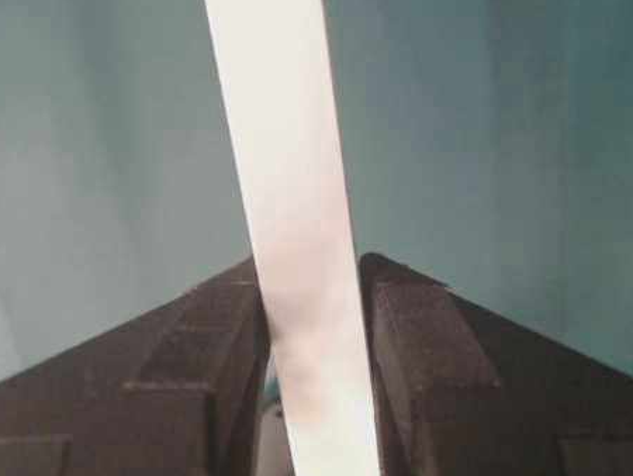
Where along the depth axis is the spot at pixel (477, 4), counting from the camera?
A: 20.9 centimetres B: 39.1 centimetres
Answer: B
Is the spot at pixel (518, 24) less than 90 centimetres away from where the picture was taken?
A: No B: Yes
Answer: B
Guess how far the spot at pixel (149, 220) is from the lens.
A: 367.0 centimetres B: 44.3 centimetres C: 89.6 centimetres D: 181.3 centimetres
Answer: B
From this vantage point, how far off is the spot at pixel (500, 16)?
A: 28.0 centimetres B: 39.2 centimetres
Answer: B
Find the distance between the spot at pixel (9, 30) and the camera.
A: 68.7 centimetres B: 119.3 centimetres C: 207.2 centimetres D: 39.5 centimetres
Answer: D
